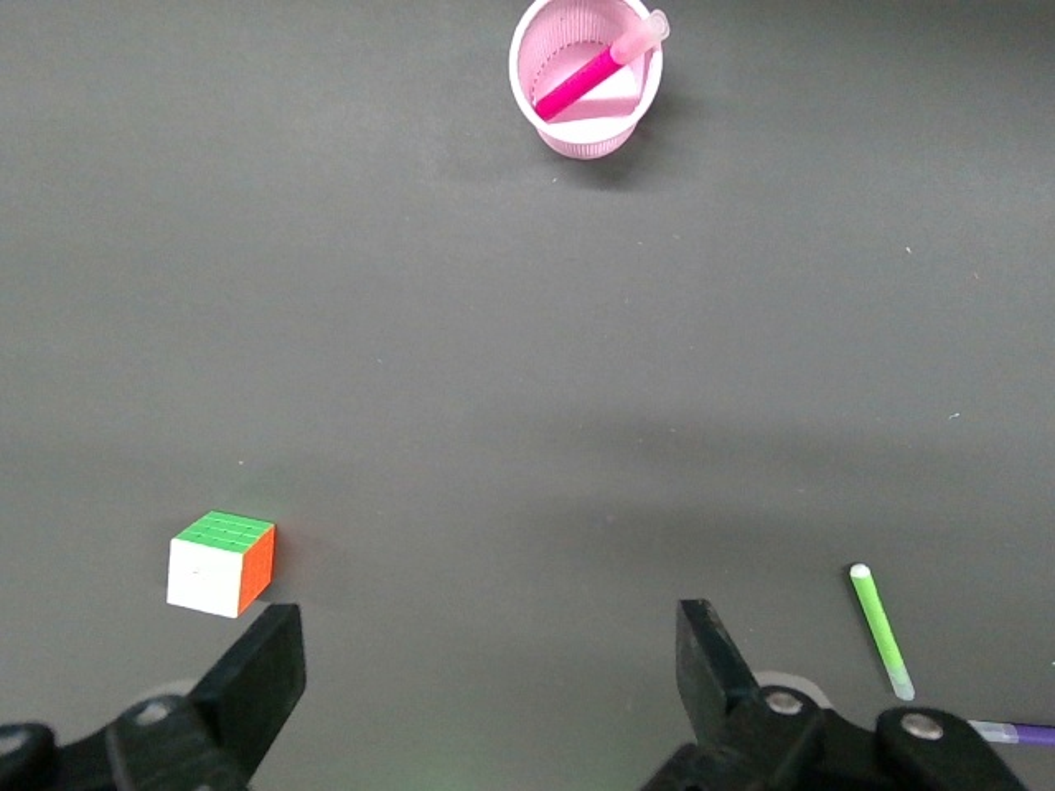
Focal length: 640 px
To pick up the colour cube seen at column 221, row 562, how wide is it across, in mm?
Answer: Roughly 86 millimeters
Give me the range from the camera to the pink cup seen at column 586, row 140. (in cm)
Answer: Roughly 39 centimeters
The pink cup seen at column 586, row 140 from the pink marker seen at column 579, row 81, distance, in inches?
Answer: Roughly 2 inches
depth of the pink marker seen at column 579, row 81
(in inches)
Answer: Roughly 16 inches
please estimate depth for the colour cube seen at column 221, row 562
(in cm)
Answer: Roughly 51 centimeters
